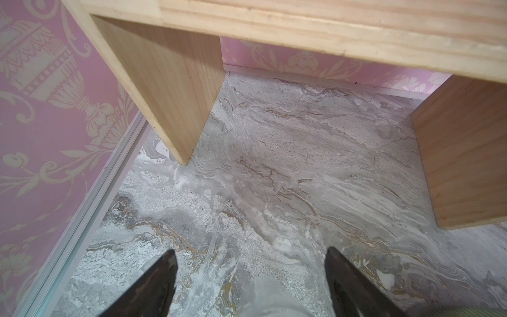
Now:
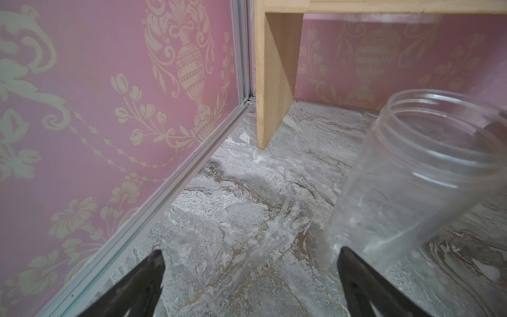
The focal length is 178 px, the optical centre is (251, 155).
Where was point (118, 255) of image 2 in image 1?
out of view
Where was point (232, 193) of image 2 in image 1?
[149, 243]
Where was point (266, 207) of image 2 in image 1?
[190, 254]
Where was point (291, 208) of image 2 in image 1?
[218, 250]
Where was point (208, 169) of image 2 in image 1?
[117, 210]
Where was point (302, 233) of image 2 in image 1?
[228, 280]
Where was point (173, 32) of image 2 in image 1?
out of view
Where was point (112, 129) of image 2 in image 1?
out of view
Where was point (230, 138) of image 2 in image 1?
[143, 152]
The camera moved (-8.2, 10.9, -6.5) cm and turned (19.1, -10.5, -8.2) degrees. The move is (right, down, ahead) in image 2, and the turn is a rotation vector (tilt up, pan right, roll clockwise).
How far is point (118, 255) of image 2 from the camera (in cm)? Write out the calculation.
Same point in image 1: out of view, so can't triangulate
Depth by eye ≈ 22.9 cm
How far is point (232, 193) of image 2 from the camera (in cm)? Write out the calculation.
Same point in image 1: (149, 243)
Lens distortion: small, but non-square pixels can throw off triangulation
Depth by eye ≈ 27.3 cm
